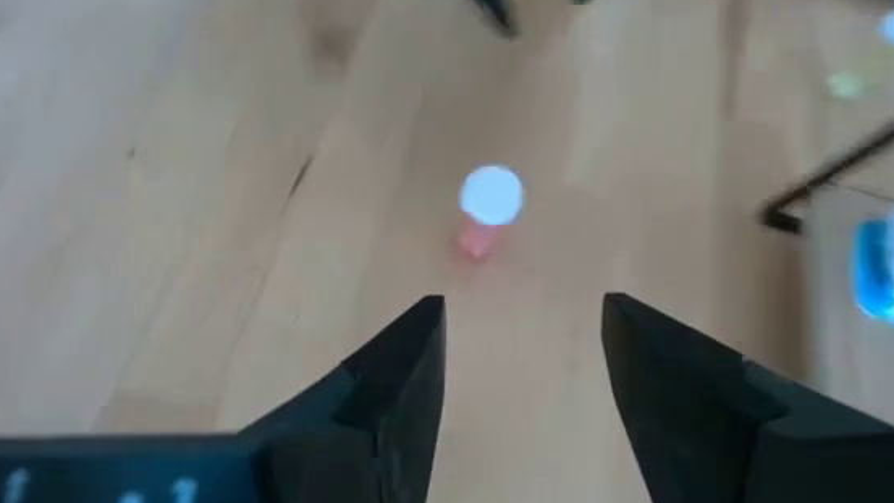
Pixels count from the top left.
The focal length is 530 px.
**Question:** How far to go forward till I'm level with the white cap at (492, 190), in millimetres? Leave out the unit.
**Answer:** 127

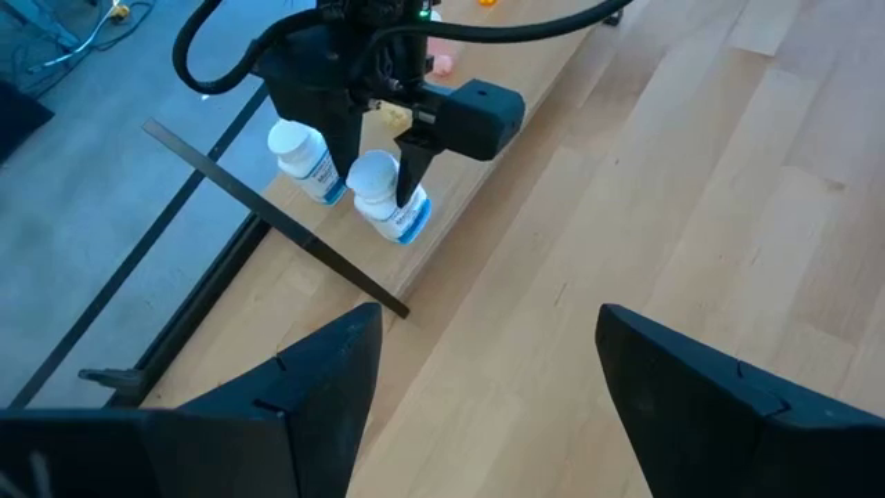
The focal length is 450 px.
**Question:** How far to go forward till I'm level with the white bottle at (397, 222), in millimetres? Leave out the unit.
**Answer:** 266

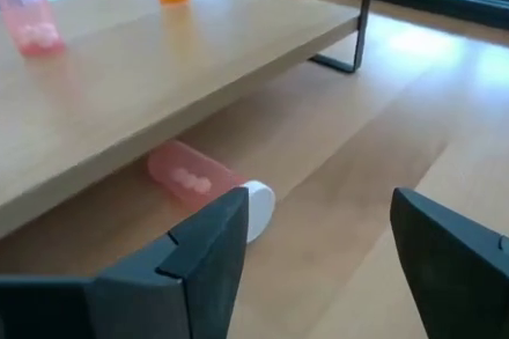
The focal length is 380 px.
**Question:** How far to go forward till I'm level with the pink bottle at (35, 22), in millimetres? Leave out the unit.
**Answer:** 119

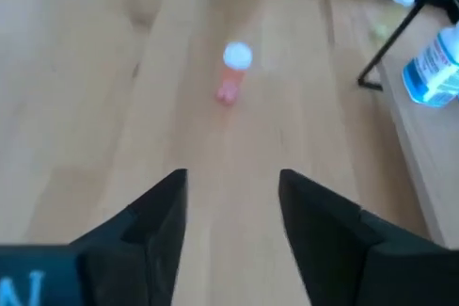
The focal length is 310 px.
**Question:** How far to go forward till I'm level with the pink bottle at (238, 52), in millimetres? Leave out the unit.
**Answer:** 200

